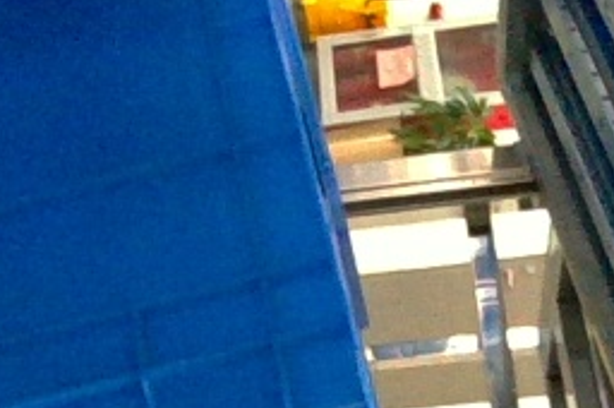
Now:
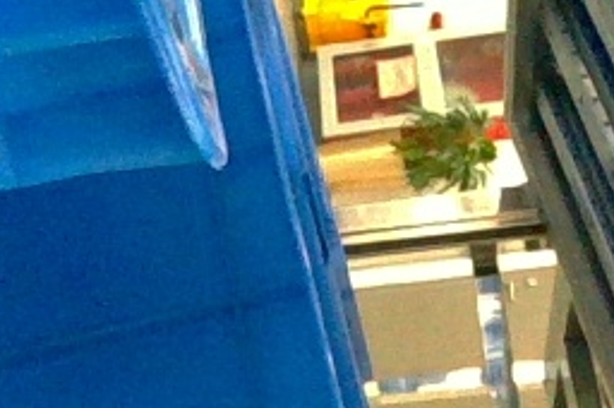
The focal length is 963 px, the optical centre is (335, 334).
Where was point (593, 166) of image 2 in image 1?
[582, 119]
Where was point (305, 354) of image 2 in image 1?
[297, 190]
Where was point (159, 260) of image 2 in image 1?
[164, 115]
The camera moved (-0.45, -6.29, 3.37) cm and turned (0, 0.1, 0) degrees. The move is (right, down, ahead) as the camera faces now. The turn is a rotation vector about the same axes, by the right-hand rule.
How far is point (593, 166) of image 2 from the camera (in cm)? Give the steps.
Match in image 1: (582, 119)
Lens distortion: small
With the camera's turn undone = (582, 119) rotated by (0, -0.1, 0) degrees = (580, 119)
Shift in y = 119 - 166 = -47 px
Pixels from centre = 119 - 334 = -215 px
Depth = (focal length * move down - pixels from centre * move ahead) / shift = (963 * (-6.29) - (-215) * 3.37) / (-47) = (-6057.27 - (-724.55)) / (-47) = -5332.72 / (-47) = 113.5 cm
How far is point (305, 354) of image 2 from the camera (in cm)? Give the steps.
Match in image 1: (297, 190)
Lens distortion: small
With the camera's turn undone = (297, 190) rotated by (0, -0.1, 0) degrees = (295, 190)
Shift in y = 190 - 354 = -164 px
Pixels from centre = 190 - 334 = -144 px
Depth = (focal length * move down - pixels from centre * move ahead) / shift = (963 * (-6.29) - (-144) * 3.37) / (-164) = (-6057.27 - (-485.28)) / (-164) = -5571.99 / (-164) = 34.0 cm
